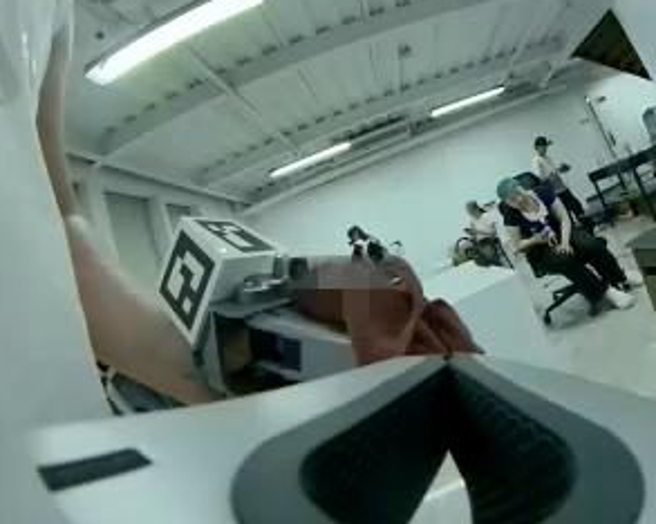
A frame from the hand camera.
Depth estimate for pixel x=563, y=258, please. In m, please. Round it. 2.04
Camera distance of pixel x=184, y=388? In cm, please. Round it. 27
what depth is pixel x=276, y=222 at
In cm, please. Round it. 548
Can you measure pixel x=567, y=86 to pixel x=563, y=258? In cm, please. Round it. 359
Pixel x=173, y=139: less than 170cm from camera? Nope.
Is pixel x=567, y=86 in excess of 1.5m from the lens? Yep.
